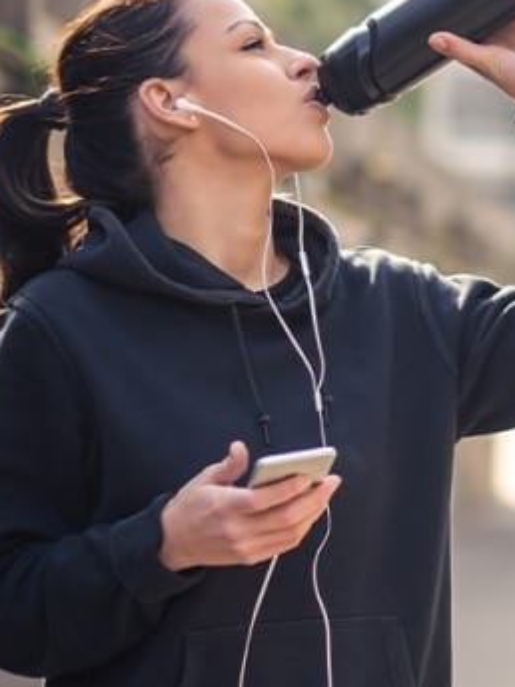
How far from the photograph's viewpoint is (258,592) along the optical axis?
258 cm

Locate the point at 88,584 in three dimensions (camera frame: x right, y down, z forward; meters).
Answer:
(-0.18, 0.26, 2.46)

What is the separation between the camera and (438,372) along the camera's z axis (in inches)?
109

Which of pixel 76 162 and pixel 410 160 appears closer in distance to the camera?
pixel 76 162

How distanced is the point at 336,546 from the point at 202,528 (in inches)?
12.5

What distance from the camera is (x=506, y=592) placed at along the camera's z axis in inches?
550

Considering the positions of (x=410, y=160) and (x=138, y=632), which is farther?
(x=410, y=160)

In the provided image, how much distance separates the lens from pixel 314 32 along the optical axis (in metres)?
39.5

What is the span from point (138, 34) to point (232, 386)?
0.47m

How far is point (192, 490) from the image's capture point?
237cm

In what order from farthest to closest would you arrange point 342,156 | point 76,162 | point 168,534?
point 342,156 > point 76,162 > point 168,534

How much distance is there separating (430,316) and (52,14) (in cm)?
799

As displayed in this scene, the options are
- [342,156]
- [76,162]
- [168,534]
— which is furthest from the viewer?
[342,156]

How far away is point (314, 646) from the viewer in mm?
2587

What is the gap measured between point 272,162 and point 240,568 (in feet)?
1.62

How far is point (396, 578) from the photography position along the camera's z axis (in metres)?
2.69

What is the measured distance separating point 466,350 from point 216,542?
60cm

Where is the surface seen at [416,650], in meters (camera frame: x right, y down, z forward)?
(0.19, 0.36, 2.69)

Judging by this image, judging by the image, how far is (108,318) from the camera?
2.67m

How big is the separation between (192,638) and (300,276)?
503 mm

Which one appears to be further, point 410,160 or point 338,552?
point 410,160

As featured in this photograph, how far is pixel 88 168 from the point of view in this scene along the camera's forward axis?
9.50ft

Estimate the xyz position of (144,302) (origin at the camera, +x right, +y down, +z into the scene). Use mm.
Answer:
(-133, -48, 2695)
